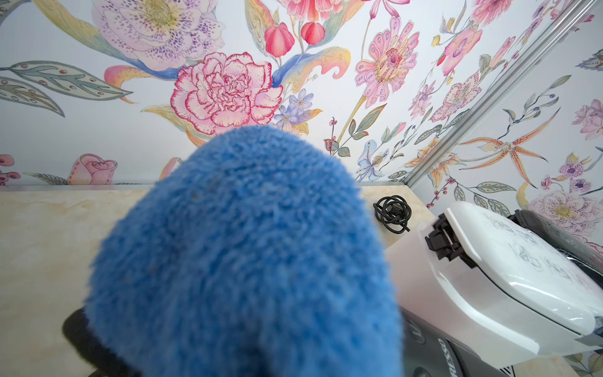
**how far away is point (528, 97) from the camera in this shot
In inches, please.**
23.9 in.

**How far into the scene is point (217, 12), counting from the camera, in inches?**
9.6 in.

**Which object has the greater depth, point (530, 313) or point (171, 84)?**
Point (171, 84).

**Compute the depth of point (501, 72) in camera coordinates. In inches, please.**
24.3 in.

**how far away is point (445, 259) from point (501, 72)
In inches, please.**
28.8 in.

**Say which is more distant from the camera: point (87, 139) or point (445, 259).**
Point (87, 139).

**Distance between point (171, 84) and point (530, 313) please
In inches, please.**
16.4 in.

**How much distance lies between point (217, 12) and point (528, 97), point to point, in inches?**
33.1 in.

